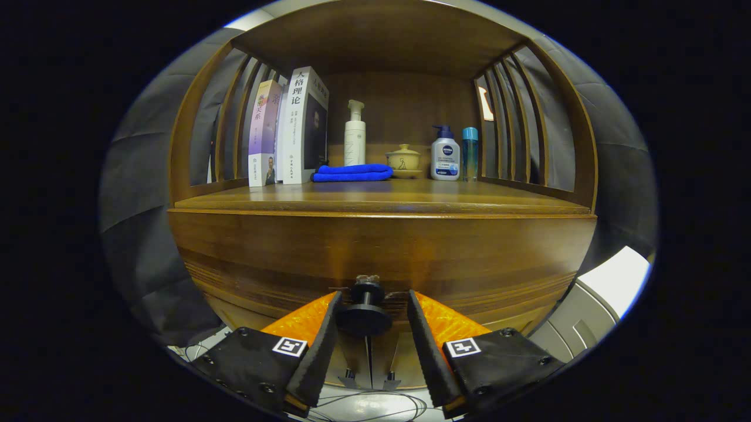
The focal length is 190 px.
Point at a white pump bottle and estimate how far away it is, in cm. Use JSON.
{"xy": [355, 125], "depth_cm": 34.0}
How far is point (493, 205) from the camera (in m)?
0.134
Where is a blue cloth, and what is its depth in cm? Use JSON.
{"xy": [364, 172], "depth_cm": 32.3}
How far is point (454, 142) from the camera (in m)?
0.362
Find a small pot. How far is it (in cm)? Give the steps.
Location: (402, 160)
Opposite edges: (386, 156), (419, 157)
Span in the image = sqrt((419 - 386)^2 + (157 - 156)^2) = 33 px
Actual span: about 6.7 cm
Depth = focal length * actual span / span in the image = 190 * 6.7 / 33 = 38.6 cm
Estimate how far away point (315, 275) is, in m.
0.144
